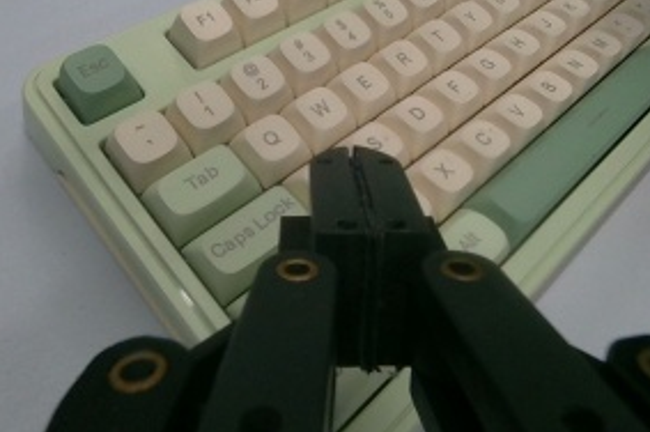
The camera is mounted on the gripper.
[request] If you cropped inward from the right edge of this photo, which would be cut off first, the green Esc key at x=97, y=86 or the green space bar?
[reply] The green space bar.
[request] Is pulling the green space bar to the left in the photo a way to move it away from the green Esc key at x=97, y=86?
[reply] No.
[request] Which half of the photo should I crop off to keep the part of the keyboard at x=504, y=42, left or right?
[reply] Left.
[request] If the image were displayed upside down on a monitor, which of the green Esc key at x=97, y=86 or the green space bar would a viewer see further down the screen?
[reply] The green Esc key.
